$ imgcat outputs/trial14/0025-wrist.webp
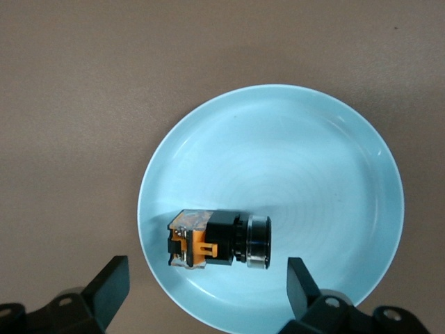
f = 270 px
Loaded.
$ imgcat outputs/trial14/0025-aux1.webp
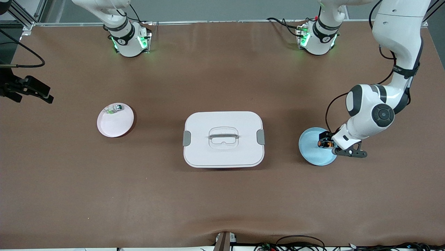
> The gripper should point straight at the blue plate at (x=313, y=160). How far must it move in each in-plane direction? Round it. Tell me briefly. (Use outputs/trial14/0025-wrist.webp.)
Roughly 3 in right and 3 in up.
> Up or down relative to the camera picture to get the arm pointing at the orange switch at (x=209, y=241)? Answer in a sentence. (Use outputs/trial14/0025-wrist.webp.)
Nudge it up.
